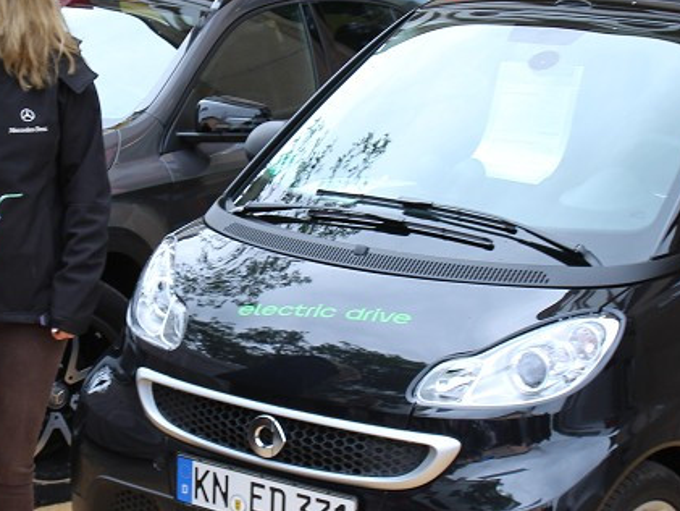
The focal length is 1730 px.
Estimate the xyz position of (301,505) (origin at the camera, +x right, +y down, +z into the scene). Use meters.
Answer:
(-0.09, 0.58, 4.06)

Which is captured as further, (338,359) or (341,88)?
(341,88)

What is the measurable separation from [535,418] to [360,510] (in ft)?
1.49

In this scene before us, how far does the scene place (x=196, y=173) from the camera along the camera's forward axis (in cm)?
598

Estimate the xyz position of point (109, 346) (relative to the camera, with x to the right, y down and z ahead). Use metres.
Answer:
(-0.77, 0.30, 5.74)

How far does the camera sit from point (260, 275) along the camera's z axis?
4.46 metres

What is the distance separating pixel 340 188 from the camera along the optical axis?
4.80 m

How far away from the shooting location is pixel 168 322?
447 centimetres

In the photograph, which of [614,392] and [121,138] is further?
[121,138]

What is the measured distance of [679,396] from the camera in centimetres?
416

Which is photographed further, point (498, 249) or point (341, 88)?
point (341, 88)

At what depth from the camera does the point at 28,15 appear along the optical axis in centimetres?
398

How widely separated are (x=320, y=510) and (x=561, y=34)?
168cm

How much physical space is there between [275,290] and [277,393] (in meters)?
0.35

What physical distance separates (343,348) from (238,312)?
0.35 metres

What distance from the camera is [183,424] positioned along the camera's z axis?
14.1 ft

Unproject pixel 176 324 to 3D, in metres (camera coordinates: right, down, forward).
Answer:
(-0.42, 0.18, 4.43)

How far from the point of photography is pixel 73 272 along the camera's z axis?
4.04m

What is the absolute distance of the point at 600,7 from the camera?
5034 millimetres

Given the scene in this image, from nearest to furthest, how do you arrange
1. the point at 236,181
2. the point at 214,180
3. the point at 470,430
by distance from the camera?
the point at 470,430
the point at 236,181
the point at 214,180

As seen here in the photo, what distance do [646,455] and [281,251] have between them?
1.10m

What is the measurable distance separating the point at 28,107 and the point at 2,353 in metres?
0.59

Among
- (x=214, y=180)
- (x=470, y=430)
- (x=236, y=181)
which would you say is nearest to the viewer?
(x=470, y=430)
